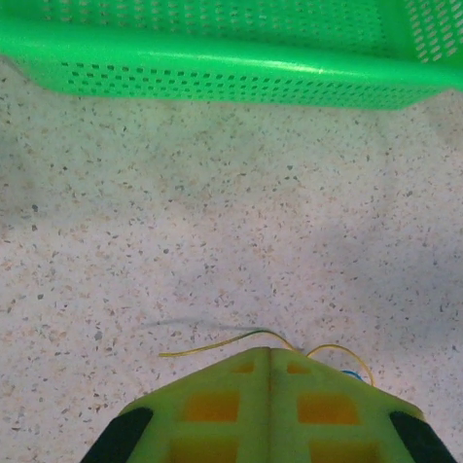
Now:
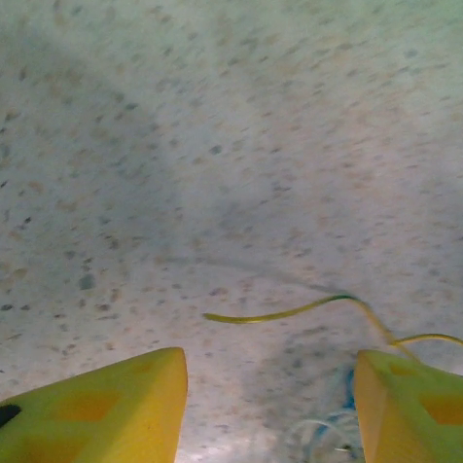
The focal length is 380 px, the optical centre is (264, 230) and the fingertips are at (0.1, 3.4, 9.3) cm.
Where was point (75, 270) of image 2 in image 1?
[91, 330]
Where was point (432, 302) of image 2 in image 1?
[333, 326]
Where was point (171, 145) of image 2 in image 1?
[139, 253]
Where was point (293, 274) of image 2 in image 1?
[224, 318]
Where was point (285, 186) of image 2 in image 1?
[212, 264]
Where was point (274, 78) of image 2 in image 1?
[198, 203]
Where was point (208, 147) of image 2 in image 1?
[161, 250]
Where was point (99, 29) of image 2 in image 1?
[96, 201]
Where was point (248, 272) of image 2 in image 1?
[194, 320]
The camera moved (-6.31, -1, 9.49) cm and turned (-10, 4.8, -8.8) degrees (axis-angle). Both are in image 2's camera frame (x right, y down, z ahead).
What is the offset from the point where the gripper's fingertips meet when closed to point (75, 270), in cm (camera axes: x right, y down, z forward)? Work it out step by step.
In image 1: (91, 330)
Lens distortion: small
Corrected for the turn = (91, 330) rotated by (10, -4.8, 8.8) degrees = (47, 234)
Shift in y = 234 - 270 = -36 px
Pixels from centre = 234 - 230 = 4 px
Depth = (focal length * move down - pixels from centre * move ahead) / shift = (380 * (-1) - 4 * 9.49) / (-36) = (-380 - 37.96) / (-36) = -417.96 / (-36) = 11.6 cm
Right of the camera = (x - centre x) * depth / focal length = (75 - 264) * 11.6 / 380 = -5.8 cm
Down from the camera = (y - centre y) * depth / focal length = (270 - 230) * 11.6 / 380 = 1.2 cm
Offset = (right, down, depth) - fingertips = (-5.8, 1.2, 11.6) - (0.1, 3.4, 9.3) = (-5.9, -2.2, 2.3) cm
Between the fingers? no
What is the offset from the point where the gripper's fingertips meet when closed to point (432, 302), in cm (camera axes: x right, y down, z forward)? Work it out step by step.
In image 1: (333, 326)
Lens distortion: small
Corrected for the turn = (333, 326) rotated by (10, -4.8, 8.8) degrees = (289, 264)
Shift in x = 289 - 432 = -143 px
Pixels from centre = 289 - 264 = 25 px
Depth = (focal length * move right - pixels from centre * move ahead) / shift = (380 * (-6.31) - 25 * 9.49) / (-143) = (-2397.8 - 237.25) / (-143) = -2635.05 / (-143) = 18.4 cm
Right of the camera = (x - centre x) * depth / focal length = (432 - 264) * 18.4 / 380 = 8.1 cm
Down from the camera = (y - centre y) * depth / focal length = (302 - 230) * 18.4 / 380 = 3.5 cm
Offset = (right, down, depth) - fingertips = (8.1, 3.5, 18.4) - (0.1, 3.4, 9.3) = (8.0, 0.1, 9.1) cm
Between the fingers? no
